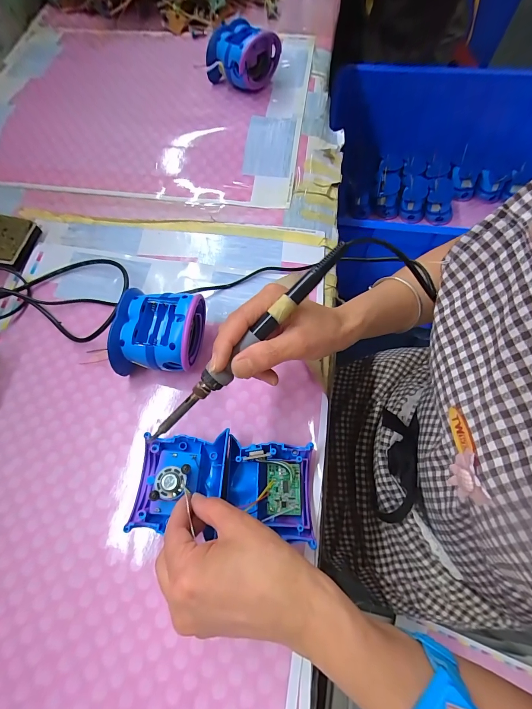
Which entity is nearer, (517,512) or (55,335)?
(517,512)

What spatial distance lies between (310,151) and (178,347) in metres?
0.354

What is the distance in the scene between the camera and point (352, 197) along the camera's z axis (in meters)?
0.829

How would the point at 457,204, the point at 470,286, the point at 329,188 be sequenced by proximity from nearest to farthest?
the point at 470,286
the point at 329,188
the point at 457,204

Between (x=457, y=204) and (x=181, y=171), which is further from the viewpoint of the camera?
(x=457, y=204)

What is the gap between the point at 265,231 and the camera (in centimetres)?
41.8

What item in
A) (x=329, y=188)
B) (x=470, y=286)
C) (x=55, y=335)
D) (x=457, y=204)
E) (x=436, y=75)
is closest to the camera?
(x=470, y=286)

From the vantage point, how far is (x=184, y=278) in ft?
1.289

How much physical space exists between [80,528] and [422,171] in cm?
105.4

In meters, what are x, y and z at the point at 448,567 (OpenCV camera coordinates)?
(0.208, 0.243, 0.357)

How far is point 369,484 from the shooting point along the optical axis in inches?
17.65

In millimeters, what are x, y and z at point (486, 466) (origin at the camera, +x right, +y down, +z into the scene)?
(144, 73, 204)

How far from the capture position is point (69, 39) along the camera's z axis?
582 millimetres

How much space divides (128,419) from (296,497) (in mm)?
191

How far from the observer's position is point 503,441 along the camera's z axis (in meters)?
0.199

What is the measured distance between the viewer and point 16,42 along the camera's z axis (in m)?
0.591

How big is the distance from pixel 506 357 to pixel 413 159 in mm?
862

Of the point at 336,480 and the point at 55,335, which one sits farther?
the point at 336,480

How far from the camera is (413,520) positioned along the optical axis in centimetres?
37.3

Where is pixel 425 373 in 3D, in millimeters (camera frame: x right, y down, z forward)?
(232, 27, 454)

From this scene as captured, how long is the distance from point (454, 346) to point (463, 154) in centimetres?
86.9

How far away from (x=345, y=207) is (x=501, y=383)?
743 millimetres

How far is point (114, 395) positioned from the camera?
343 millimetres
